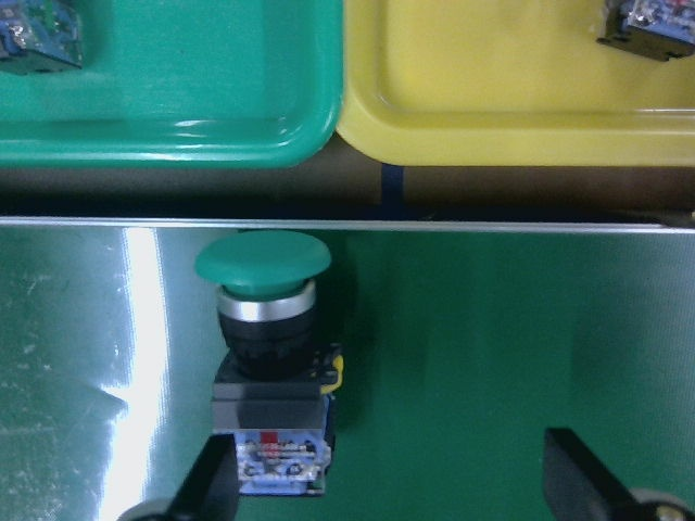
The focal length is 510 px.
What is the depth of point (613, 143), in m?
0.20
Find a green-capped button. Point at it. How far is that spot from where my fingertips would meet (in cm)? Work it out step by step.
Where the fingertips would meet: pixel (386, 442), depth: about 16.0 cm
Green-capped button: pixel (258, 265), depth: about 13.9 cm
Ahead = object depth - fingertip depth = 13.9 - 16.0 = -2.1 cm
Right of the fingertips: about -3.7 cm
Down from the fingertips: about -5.6 cm
Total distance = sqrt(ahead^2 + right^2 + down^2) = sqrt((-2.1)^2 + (-3.7)^2 + (-5.6)^2) = 7.0 cm
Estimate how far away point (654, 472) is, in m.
0.18
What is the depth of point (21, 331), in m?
0.17
